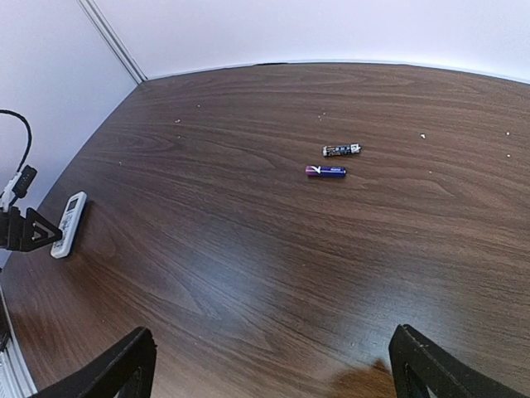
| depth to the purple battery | 303 millimetres |
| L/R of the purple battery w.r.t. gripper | Right |
